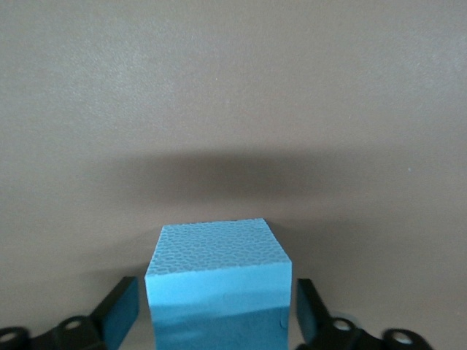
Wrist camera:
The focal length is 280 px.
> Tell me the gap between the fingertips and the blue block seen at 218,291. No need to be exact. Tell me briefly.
About 5 cm.
